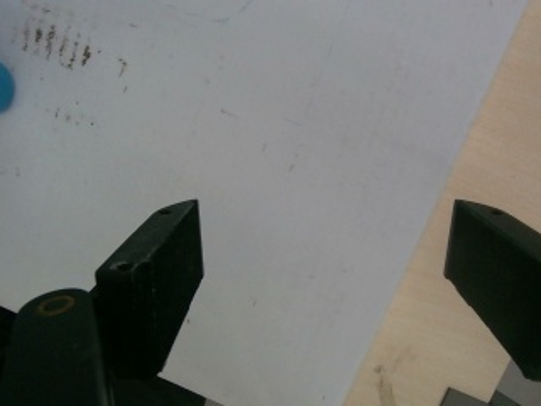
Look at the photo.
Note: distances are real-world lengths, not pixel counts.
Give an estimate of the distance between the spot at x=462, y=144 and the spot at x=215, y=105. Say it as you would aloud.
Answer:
Twenty centimetres
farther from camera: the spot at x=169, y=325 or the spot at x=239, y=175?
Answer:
The spot at x=239, y=175
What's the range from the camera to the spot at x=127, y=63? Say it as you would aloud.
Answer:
Thirty-one centimetres
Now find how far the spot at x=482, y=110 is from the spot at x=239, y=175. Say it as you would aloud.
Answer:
Twenty centimetres
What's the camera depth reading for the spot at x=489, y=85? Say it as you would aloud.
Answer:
Twenty-seven centimetres
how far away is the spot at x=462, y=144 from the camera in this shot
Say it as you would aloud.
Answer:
Twenty-eight centimetres
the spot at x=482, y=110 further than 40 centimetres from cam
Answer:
No
